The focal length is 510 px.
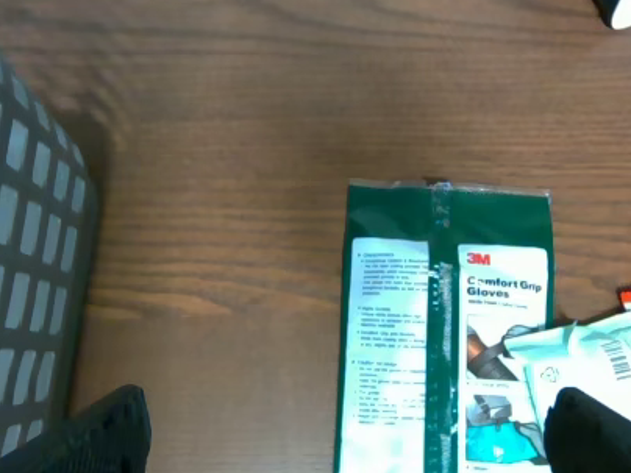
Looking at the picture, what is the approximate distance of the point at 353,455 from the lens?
30.5 centimetres

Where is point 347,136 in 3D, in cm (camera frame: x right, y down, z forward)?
(2.3, -7.2, 36.6)

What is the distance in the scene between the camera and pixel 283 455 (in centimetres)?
31.4

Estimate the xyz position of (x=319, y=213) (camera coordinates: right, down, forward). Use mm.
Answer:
(3, -16, 353)

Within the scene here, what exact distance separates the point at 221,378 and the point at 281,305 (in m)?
0.060

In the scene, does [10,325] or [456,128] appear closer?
[10,325]

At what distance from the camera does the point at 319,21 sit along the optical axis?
394mm

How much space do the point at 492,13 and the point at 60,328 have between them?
37.5 cm

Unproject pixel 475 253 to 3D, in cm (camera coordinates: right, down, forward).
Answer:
(10.5, 1.1, 32.6)

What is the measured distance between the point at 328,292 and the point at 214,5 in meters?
0.246

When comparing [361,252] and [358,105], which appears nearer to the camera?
[361,252]

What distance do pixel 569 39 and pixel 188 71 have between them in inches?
11.47

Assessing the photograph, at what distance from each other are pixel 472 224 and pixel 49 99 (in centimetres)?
32.5

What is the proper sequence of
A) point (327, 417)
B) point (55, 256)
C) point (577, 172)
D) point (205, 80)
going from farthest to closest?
point (205, 80) → point (577, 172) → point (327, 417) → point (55, 256)

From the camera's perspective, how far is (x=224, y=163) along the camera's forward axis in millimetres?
368

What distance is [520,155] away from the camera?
35.3cm

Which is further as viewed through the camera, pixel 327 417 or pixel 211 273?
pixel 211 273

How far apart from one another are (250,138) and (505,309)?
21.2cm

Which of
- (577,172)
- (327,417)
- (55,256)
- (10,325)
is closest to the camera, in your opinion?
(10,325)

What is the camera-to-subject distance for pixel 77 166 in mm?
321

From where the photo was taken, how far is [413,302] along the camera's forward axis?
0.320m

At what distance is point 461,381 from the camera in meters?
0.304

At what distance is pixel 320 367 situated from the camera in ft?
1.069
